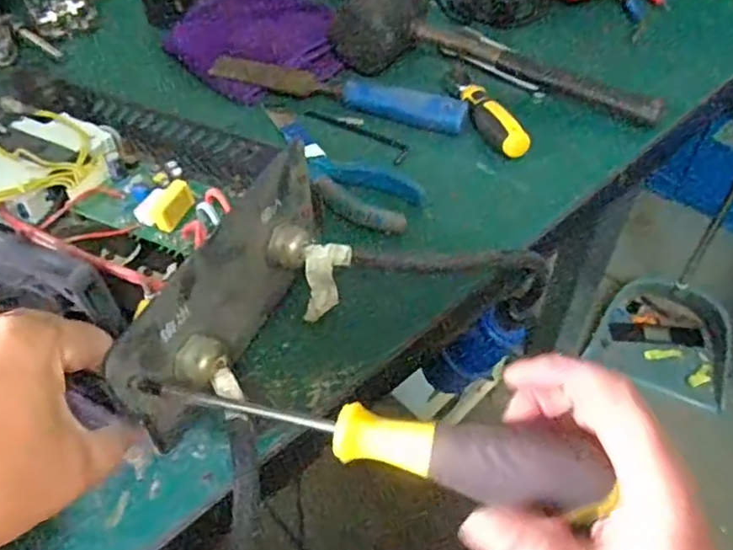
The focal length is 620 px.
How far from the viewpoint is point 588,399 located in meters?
0.232

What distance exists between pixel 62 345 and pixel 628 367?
4.184 feet

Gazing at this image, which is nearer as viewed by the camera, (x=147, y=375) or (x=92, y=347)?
(x=92, y=347)

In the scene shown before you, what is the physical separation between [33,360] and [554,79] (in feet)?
1.502

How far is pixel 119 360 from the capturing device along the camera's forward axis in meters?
0.280

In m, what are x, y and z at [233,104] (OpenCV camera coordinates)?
(-0.115, -0.148, 0.547)

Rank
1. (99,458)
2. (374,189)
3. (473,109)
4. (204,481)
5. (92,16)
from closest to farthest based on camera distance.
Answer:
(99,458), (204,481), (374,189), (473,109), (92,16)

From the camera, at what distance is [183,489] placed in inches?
13.22

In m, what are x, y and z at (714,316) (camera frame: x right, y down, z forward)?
(0.748, 0.088, 1.311)

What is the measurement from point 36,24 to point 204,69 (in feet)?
0.602

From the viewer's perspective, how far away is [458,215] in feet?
1.529

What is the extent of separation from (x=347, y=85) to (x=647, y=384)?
1.075 m

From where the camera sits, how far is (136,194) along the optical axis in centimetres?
38.1

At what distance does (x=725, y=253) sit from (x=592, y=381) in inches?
51.17

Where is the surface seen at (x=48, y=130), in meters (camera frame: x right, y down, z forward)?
(-0.206, -0.093, 0.413)

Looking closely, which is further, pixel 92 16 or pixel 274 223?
pixel 92 16

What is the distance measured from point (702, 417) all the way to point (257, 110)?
1176mm

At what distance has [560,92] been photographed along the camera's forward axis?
20.74 inches

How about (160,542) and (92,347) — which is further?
(160,542)

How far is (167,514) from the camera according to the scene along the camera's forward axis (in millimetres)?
329

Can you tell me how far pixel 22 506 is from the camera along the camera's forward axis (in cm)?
21.2

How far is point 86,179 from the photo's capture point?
0.385m

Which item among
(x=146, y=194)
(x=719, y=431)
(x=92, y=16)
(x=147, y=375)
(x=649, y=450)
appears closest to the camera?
(x=649, y=450)
